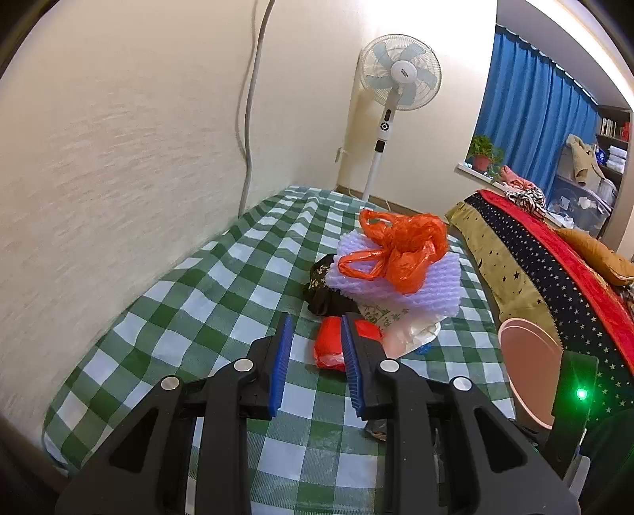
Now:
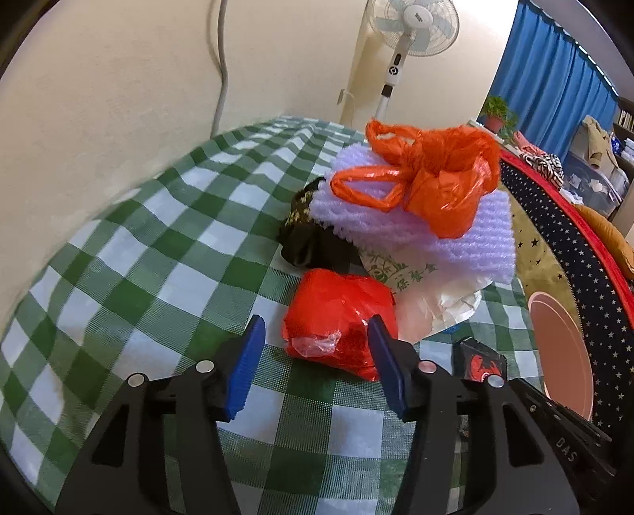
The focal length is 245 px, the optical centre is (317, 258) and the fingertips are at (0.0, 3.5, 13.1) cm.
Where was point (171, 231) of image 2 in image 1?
[230, 293]
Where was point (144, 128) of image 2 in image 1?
[195, 211]
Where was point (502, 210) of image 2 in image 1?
[452, 268]
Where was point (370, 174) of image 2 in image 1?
[361, 256]
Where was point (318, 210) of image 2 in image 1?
[331, 282]
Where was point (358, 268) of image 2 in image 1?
[357, 315]
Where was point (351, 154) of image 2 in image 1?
[349, 241]
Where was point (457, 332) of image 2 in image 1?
[430, 354]
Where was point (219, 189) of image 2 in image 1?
[257, 261]
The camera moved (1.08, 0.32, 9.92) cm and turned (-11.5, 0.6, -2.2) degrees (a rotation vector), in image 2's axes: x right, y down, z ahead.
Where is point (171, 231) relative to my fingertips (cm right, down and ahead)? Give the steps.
In image 1: (230, 293)
Lens distortion: too large to triangulate
Depth ≈ 16.4 cm
Right of the camera ≈ -11.2 cm
Down from the camera ≈ -2.1 cm
Offset = (right, down, depth) - fingertips = (-11.2, -2.1, 16.4) - (0.0, 3.5, 13.1) = (-11.2, -5.6, 3.3) cm
Is that point where the fingertips would close? no
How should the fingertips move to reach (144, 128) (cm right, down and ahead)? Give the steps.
In image 1: (195, 211)
Lens distortion: too large to triangulate
Depth ≈ 17.0 cm
Right of the camera ≈ -17.1 cm
Down from the camera ≈ -12.8 cm
Offset = (right, down, depth) - fingertips = (-17.1, -12.8, 17.0) - (0.0, 3.5, 13.1) = (-17.1, -16.3, 3.9) cm
Is that point where the fingertips would close? no
